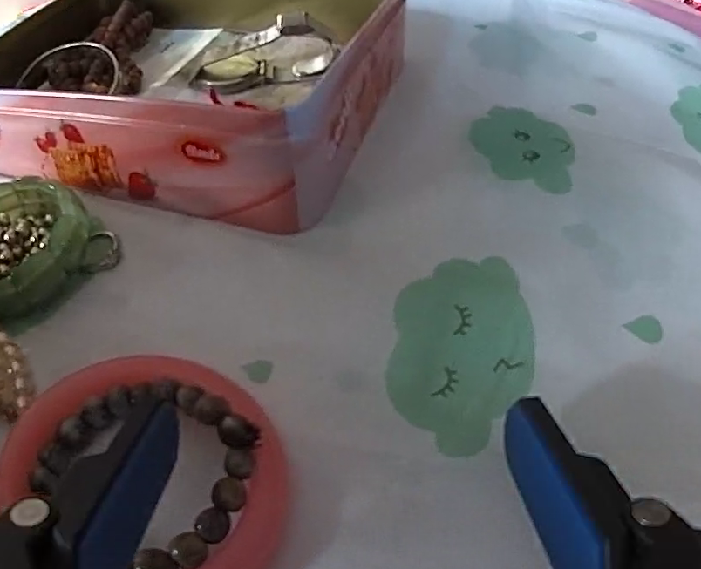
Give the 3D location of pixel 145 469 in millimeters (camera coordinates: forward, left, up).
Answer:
(90, 38, -35)

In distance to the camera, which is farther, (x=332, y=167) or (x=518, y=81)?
(x=518, y=81)

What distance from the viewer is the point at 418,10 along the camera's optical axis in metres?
0.316

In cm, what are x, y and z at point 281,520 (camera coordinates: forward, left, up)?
(11.4, 1.6, -5.5)

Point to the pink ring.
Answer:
[265,506]

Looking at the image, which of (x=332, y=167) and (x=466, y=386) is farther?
(x=332, y=167)

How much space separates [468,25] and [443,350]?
23.8 centimetres

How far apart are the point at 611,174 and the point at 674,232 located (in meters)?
0.038

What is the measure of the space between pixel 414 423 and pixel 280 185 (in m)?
0.085

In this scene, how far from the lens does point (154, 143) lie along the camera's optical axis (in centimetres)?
17.0

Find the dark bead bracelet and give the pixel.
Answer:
(222, 491)

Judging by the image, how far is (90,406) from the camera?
13.3 cm

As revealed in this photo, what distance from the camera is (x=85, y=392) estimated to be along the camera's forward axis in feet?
0.447

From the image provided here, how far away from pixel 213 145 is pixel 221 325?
2.25 inches

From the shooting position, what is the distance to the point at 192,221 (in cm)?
19.0

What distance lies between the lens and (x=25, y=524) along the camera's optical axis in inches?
2.50

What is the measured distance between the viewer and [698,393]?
135mm

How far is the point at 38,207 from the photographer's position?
0.171 metres

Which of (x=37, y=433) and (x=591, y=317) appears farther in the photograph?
(x=591, y=317)
